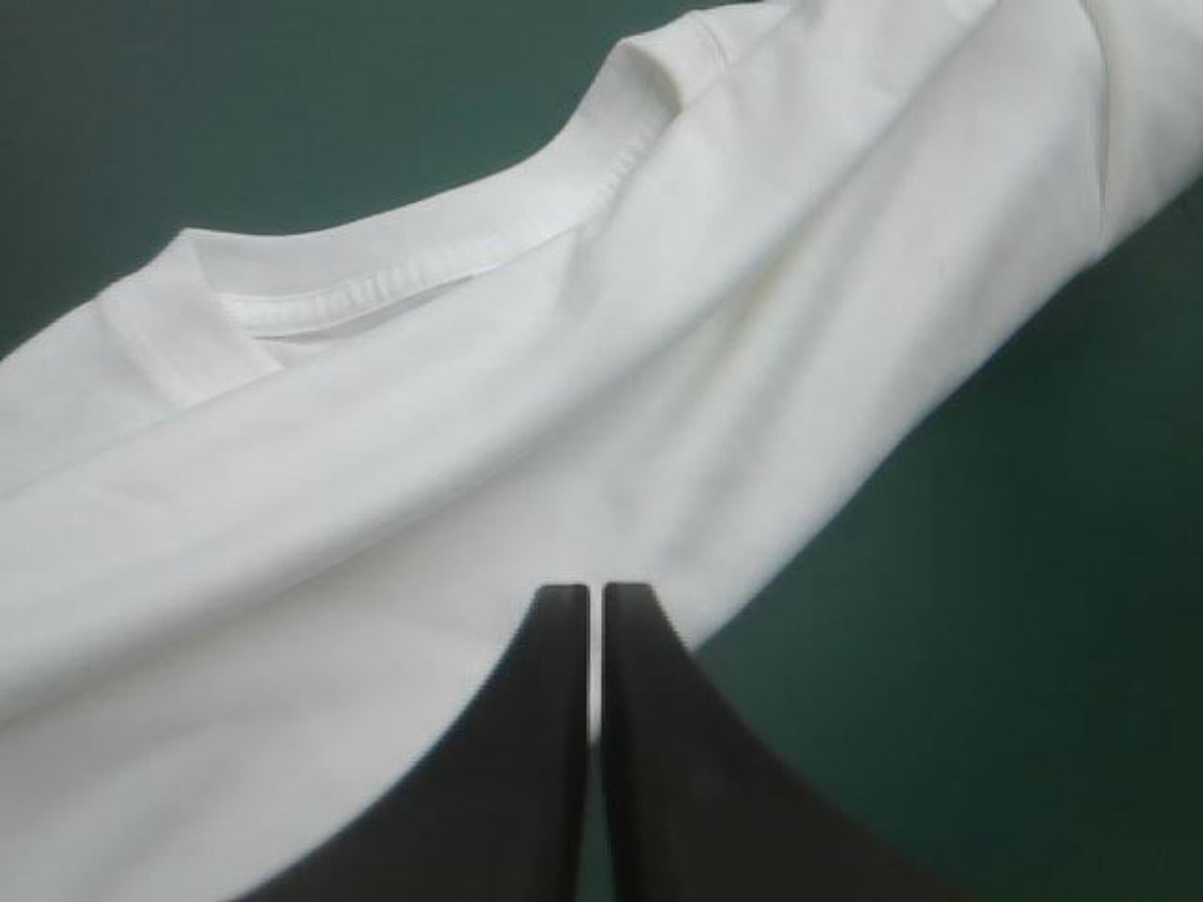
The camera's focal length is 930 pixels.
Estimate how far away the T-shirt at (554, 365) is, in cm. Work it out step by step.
True size ≈ 14.1 cm
Opposite edges: (456, 186), (703, 638)
Size in pixels = sqrt((703 - 456)^2 + (638 - 186)^2) = 515 px
Distance = focal length * true size / size in pixels = 930 * 14.1 / 515 = 25.5 cm
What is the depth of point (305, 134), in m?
0.259
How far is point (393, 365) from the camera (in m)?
0.242
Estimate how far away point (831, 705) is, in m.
0.252
